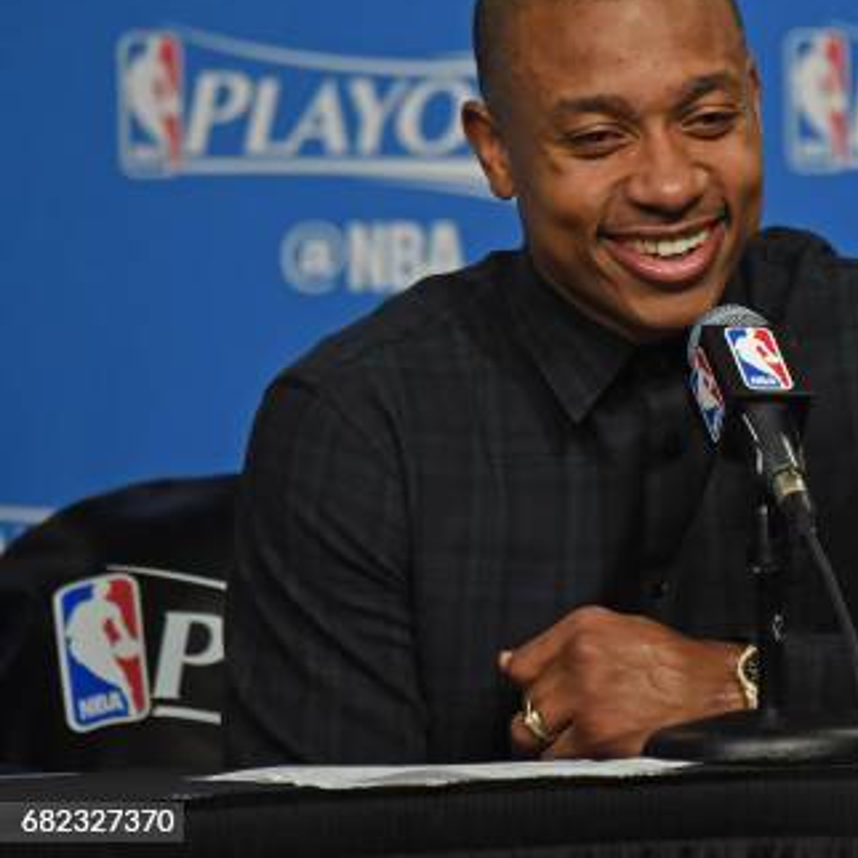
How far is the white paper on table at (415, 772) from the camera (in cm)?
638.0
